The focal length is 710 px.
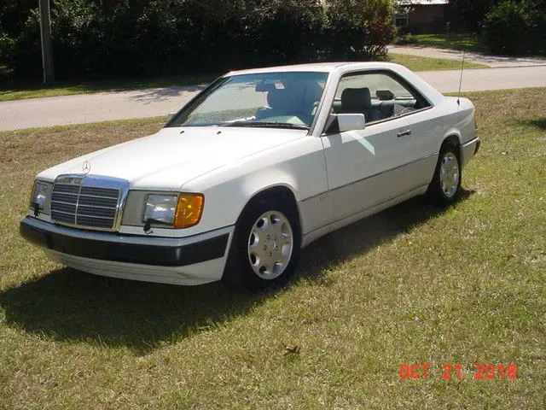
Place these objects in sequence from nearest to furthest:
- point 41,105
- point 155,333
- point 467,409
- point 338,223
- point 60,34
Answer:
1. point 467,409
2. point 155,333
3. point 338,223
4. point 41,105
5. point 60,34

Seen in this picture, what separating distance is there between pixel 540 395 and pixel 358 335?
106 cm

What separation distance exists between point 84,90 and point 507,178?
15875 mm

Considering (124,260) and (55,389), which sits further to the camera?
(124,260)

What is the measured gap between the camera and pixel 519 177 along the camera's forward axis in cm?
785

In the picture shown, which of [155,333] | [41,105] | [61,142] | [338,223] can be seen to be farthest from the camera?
[41,105]

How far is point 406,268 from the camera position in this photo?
5.13m

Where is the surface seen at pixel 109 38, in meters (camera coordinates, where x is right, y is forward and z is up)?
(-5.46, 23.72, 5.58)

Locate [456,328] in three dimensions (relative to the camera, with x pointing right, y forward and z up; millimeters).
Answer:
(1045, 4031, -700)

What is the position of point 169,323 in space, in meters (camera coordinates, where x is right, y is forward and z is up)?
(-0.64, 4.37, -0.73)

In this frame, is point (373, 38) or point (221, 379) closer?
point (221, 379)

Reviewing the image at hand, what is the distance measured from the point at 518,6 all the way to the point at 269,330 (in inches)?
1200

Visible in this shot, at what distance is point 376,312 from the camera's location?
14.3 feet

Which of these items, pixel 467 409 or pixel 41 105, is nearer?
pixel 467 409

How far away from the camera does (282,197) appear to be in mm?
4852

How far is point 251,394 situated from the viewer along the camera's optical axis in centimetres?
344

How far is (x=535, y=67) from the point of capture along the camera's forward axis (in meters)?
23.7

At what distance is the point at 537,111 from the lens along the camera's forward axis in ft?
43.6

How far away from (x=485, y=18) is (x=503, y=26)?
73.5 inches

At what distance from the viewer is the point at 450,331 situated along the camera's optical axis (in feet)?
13.1

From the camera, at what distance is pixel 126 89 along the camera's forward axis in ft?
69.0

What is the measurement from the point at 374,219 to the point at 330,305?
2297 mm

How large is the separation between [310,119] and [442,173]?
1.95 metres
